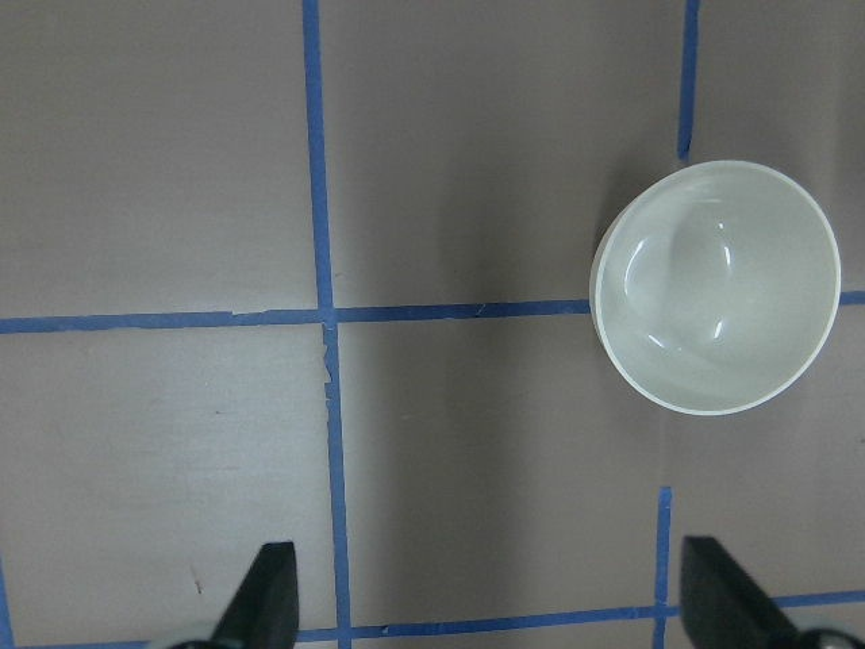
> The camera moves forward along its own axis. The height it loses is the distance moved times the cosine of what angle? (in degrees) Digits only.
10
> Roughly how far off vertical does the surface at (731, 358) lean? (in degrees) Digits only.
22
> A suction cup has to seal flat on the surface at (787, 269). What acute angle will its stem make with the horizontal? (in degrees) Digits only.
20
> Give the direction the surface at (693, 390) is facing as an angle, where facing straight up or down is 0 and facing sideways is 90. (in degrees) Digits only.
72
